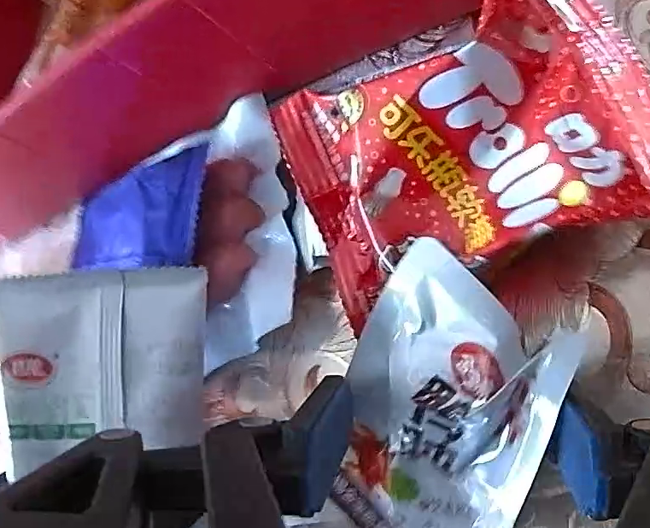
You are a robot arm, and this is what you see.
(1) Any idea how far the white pouch at (x=442, y=387) is from pixel (x=290, y=48)? Answer in a sentence.
Solution: The real-world distance between the white pouch at (x=442, y=387) and pixel (x=290, y=48) is approximately 127 mm.
(2) Tell me which of the red box at (x=237, y=28) and pixel (x=404, y=81) is more distant from the lens. Answer in a sentence.
Solution: Between the red box at (x=237, y=28) and pixel (x=404, y=81), the one lying at greater depth is the red box at (x=237, y=28).
(3) Along the viewing direction, how far away is pixel (x=175, y=253)? Answer in a sentence.
Solution: The depth at pixel (x=175, y=253) is 202 mm.
(4) Does the photo show a red Trolli bag?
Solution: Yes
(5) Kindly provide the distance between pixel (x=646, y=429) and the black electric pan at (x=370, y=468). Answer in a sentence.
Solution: I can't spot any black electric pan.
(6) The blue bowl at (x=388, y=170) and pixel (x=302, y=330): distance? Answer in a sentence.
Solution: I can't see the blue bowl here.
